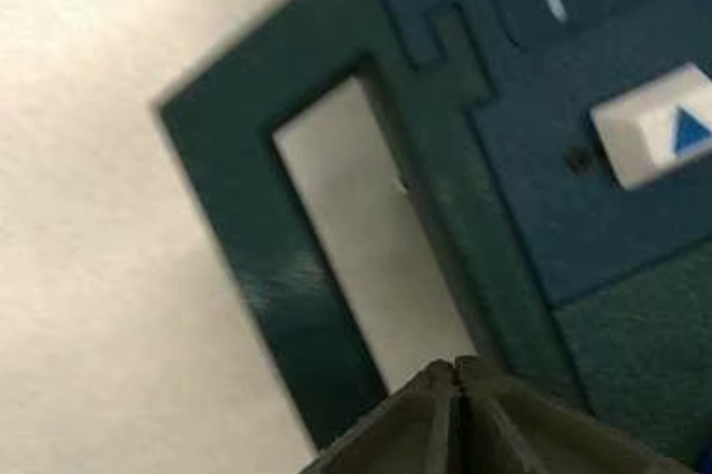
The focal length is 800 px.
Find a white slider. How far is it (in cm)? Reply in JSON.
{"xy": [661, 123], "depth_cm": 12.9}
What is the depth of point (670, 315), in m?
0.141
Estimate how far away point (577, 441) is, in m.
0.099
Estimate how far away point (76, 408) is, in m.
0.228
